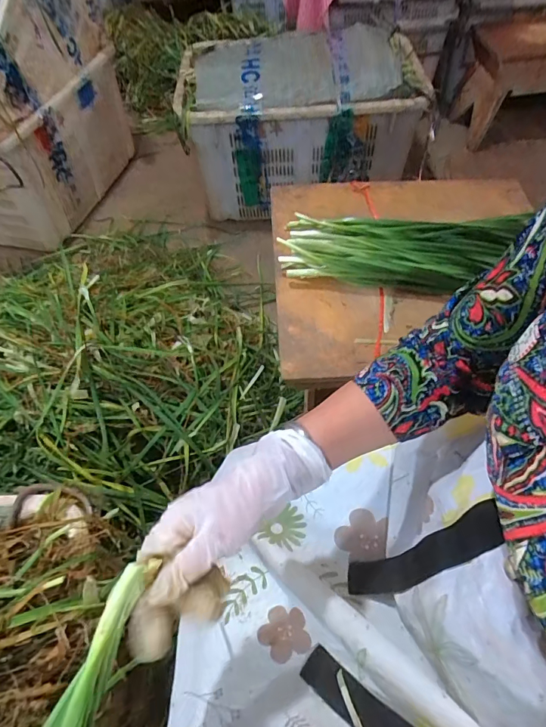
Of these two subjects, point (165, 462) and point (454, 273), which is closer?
point (454, 273)

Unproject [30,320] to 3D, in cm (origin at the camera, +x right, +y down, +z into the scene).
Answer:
(-48.4, -8.5, 84.3)

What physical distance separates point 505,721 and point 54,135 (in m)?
1.337

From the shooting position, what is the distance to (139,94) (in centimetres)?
150.1

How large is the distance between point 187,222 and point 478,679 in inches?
51.66

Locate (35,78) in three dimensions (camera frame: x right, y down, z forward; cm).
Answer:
(-62.7, -75.3, 111.6)

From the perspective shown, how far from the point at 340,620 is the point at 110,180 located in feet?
4.767

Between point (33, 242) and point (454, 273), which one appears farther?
point (33, 242)

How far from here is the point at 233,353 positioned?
977 millimetres

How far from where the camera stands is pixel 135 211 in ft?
4.389

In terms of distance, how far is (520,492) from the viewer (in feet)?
0.769

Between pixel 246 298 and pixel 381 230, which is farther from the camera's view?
pixel 246 298

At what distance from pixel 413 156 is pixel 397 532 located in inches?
43.97

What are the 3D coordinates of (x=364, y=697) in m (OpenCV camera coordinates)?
(0.081, 0.296, 0.374)

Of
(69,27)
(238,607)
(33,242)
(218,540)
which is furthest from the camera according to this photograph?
(33,242)

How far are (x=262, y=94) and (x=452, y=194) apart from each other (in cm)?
57.9

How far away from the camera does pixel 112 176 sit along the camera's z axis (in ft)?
4.586

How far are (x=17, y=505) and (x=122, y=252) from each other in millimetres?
869

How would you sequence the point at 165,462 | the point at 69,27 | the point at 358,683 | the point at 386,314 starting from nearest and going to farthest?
1. the point at 358,683
2. the point at 386,314
3. the point at 165,462
4. the point at 69,27

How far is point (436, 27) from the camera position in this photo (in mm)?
1413

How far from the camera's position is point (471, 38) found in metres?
1.483

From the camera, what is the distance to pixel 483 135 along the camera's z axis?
1.471m

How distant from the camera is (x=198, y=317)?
985 millimetres
